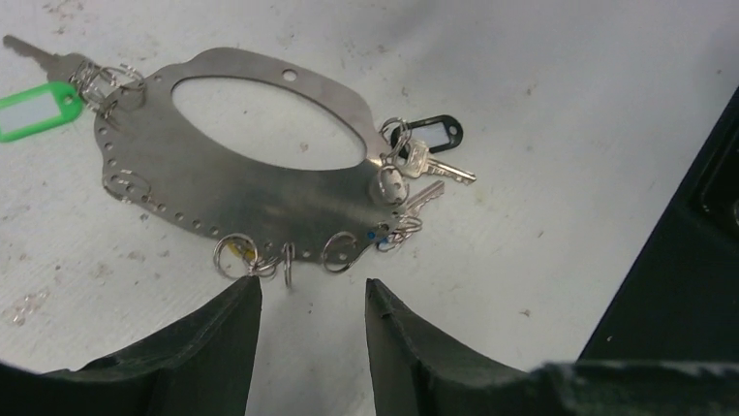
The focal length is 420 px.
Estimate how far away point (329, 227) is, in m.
0.227
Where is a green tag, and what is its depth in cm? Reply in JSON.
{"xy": [46, 106], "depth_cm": 21.9}
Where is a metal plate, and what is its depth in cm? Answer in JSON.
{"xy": [215, 191], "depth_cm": 22.2}
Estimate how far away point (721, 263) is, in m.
0.265
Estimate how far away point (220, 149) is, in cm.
23.0
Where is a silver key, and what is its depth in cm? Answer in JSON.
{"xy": [420, 165], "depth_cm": 24.8}
